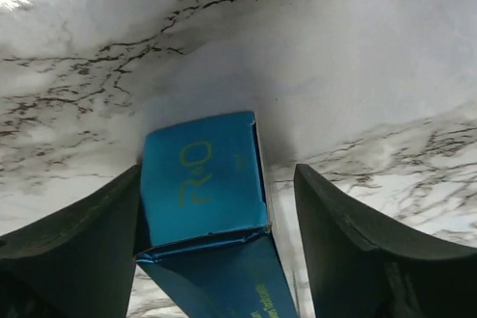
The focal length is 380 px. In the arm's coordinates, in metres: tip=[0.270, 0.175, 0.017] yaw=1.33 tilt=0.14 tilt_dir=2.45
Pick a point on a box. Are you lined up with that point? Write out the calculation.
Box: at (208, 251)
Where the gripper would land: (220, 174)
Error right in the image ~ -0.005 m
Error up in the image ~ 0.014 m (measured parallel to the ground, though from here the point appears below the landing spot)
Image right, in the arm's axes = (cos(yaw), sin(yaw)) = (cos(1.33), sin(1.33)) = (0.238, 0.971)
Image up, in the arm's axes = (-sin(yaw), cos(yaw)) = (-0.971, 0.238)
Move = error right * image right + error up * image up = -0.005 * (0.238, 0.971) + 0.014 * (-0.971, 0.238) = (-0.015, -0.002) m
New position = tip + move = (0.270, 0.175) + (-0.015, -0.002) = (0.255, 0.173) m
Length of the move = sqrt((-0.015)**2 + (-0.002)**2) = 0.015 m
Lined up (within 0.02 m)? 0.015 < 0.02, so yes
